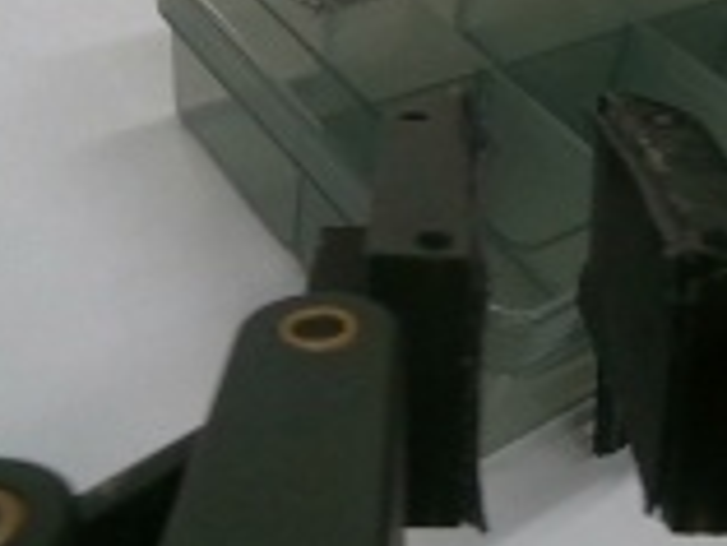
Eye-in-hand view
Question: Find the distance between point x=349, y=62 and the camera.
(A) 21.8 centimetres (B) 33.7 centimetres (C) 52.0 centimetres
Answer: A

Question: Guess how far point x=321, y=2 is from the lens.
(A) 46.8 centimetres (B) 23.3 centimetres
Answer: B

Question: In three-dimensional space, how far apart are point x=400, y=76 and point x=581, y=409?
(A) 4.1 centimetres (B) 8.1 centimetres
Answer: B

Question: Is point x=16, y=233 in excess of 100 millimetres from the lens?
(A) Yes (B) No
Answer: A

